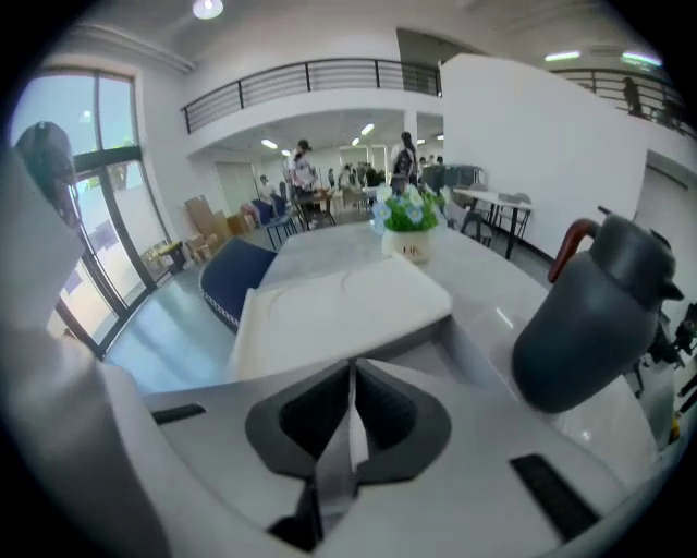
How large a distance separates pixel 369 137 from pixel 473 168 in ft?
10.25

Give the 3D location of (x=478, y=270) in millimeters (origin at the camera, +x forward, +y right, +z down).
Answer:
(361, 317, -21)

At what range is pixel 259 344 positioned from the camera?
0.16 meters

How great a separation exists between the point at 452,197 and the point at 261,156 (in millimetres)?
5691

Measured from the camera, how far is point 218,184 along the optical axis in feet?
11.61

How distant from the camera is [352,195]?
3.87 meters

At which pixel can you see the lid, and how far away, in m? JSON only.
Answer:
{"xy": [338, 304], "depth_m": 0.205}

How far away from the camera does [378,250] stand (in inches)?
18.85

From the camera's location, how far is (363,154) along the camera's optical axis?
165.48 inches

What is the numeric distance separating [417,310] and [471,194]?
1.99 metres

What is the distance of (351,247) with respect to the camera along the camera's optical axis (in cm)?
50.8

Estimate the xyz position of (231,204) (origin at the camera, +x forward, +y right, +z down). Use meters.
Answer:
(4.009, -3.641, -2.232)

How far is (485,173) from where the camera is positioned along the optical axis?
2.35m

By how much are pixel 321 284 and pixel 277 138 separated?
17.961ft

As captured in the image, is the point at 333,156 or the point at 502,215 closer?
the point at 502,215

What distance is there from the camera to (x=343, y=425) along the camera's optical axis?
14.3 centimetres

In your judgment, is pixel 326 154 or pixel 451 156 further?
pixel 326 154

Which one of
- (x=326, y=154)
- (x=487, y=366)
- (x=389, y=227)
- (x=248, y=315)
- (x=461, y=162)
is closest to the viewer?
(x=487, y=366)
